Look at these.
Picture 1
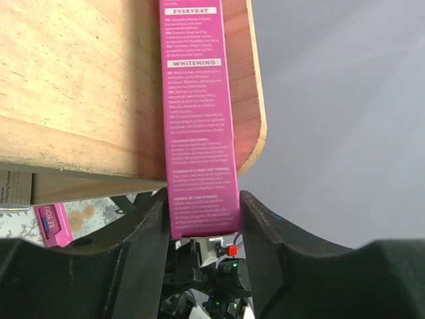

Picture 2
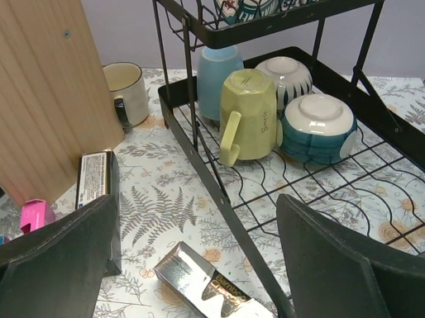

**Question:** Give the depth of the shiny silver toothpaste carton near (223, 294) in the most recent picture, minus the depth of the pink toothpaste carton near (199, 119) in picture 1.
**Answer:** 21.1 cm

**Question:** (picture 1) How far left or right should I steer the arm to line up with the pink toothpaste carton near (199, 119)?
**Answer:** 0.2 cm left

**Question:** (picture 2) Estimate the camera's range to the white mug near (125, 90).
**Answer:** 52.1 cm

